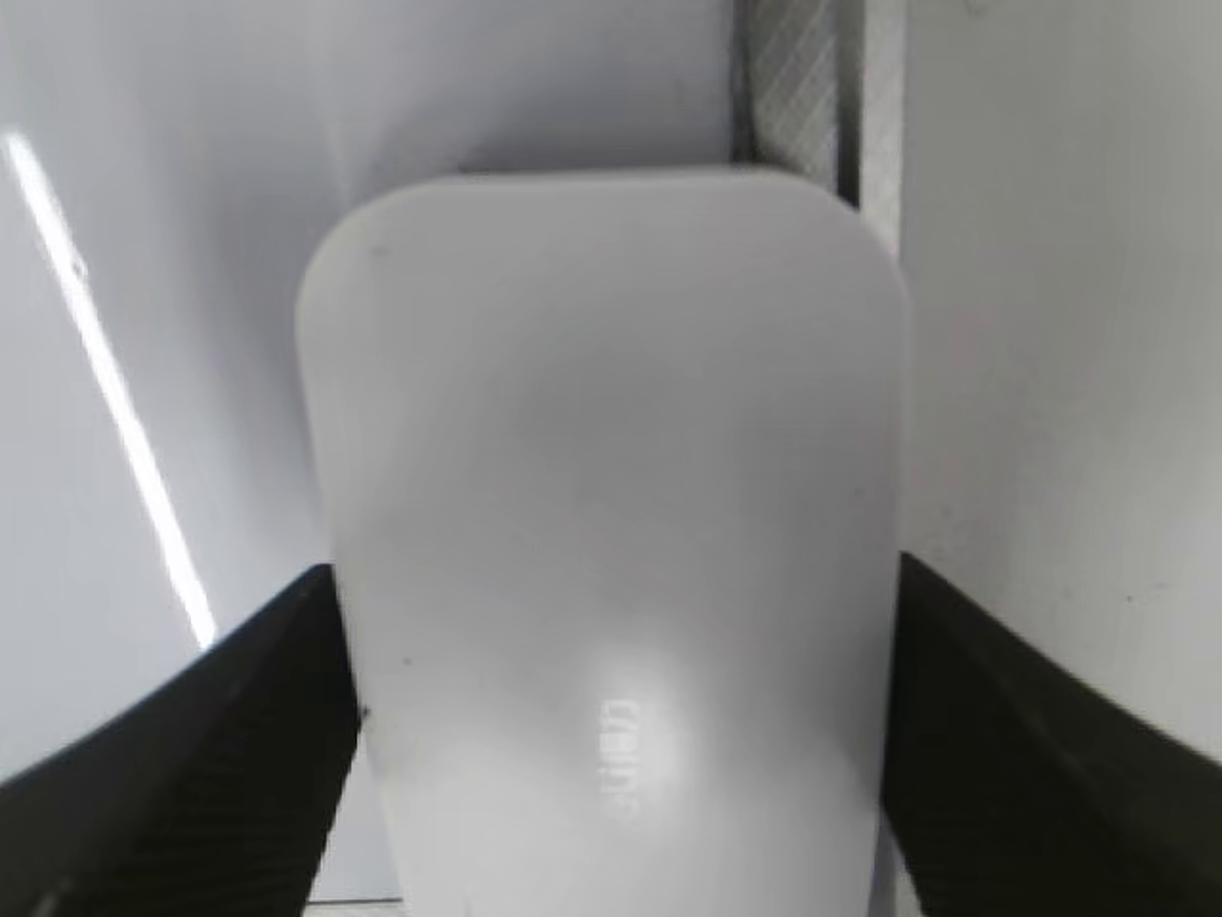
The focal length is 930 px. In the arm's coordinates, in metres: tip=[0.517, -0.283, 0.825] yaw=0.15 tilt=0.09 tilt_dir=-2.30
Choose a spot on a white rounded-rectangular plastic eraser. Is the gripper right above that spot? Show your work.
White rounded-rectangular plastic eraser: at (602, 554)
Going straight down, the gripper lands at: (606, 620)
Offset right in the image ≈ 0.000 m
Offset up in the image ≈ 0.020 m
Image right, in the arm's axes = (cos(yaw), sin(yaw)) = (cos(0.15), sin(0.15)) = (0.989, 0.149)
Image up, in the arm's axes = (-sin(yaw), cos(yaw)) = (-0.149, 0.989)
Move = offset right × image right + offset up × image up = 0.000 × (0.989, 0.149) + 0.020 × (-0.149, 0.989) = (-0.003, 0.020) m
New position = tip + move = (0.517, -0.283) + (-0.003, 0.020) = (0.514, -0.263) m
Distance to move = √((-0.003)² + 0.020²) = 0.02022 m
Lined up (within 0.02 m)? 0.02022 ≥ 0.02, so no
